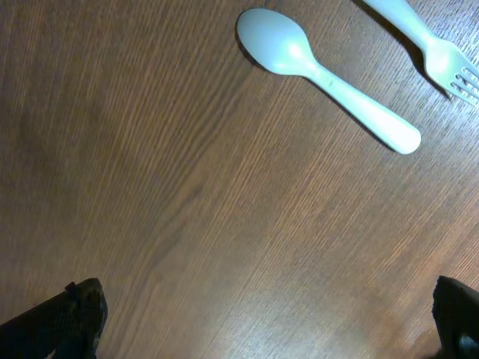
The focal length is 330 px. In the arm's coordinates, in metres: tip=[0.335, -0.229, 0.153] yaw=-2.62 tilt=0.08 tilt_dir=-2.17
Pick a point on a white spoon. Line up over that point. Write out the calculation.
White spoon: at (274, 39)
Spot straight below the gripper: (246, 142)
Gap right in the image ~ 0.019 m
Gap up in the image ~ 0.072 m
Image right, in the arm's axes = (cos(yaw), sin(yaw)) = (cos(-2.62), sin(-2.62)) = (-0.867, -0.498)
Image up, in the arm's axes = (-sin(yaw), cos(yaw)) = (0.498, -0.867)
Move = gap right * image right + gap up * image up = 0.019 * (-0.867, -0.498) + 0.072 * (0.498, -0.867) = (0.019, -0.072) m
Goal = tip + move = (0.335, -0.229) + (0.019, -0.072) = (0.354, -0.301) m
Distance to move = sqrt(0.019**2 + (-0.072)**2) = 0.074 m
Lined up already (within 0.02 m)? 0.074 >= 0.02, so no
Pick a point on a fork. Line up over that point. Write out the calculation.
Fork: at (451, 70)
Spot straight below the gripper: (246, 142)
Gap right in the image ~ 0.144 m
Gap up in the image ~ 0.053 m
Image right, in the arm's axes = (cos(yaw), sin(yaw)) = (cos(-2.62), sin(-2.62)) = (-0.867, -0.498)
Image up, in the arm's axes = (-sin(yaw), cos(yaw)) = (0.498, -0.867)
Move = gap right * image right + gap up * image up = 0.144 * (-0.867, -0.498) + 0.053 * (0.498, -0.867) = (-0.098, -0.118) m
Goal = tip + move = (0.335, -0.229) + (-0.098, -0.118) = (0.237, -0.347) m
Distance to move = sqrt((-0.098)**2 + (-0.118)**2) = 0.153 m
Lined up already (within 0.02 m)? 0.153 >= 0.02, so no
